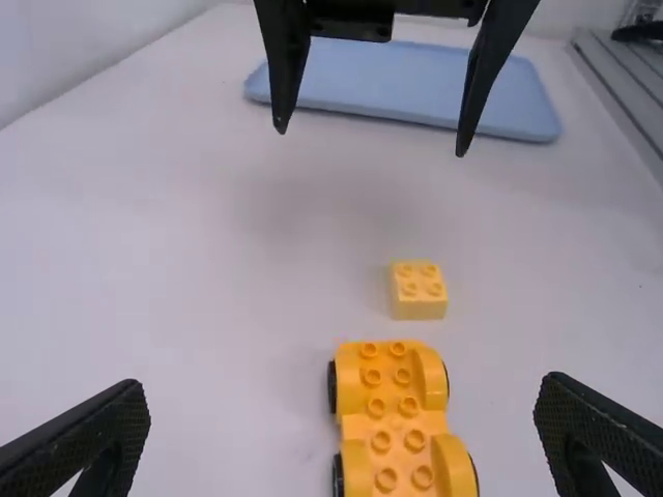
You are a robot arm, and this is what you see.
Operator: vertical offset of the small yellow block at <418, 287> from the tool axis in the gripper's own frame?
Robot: Down by 62 mm
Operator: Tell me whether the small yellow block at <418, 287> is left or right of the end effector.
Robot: Right
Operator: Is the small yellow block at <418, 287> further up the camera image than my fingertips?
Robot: Yes
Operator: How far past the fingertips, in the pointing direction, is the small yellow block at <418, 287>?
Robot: Approx. 154 mm
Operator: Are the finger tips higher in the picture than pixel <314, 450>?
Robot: Yes
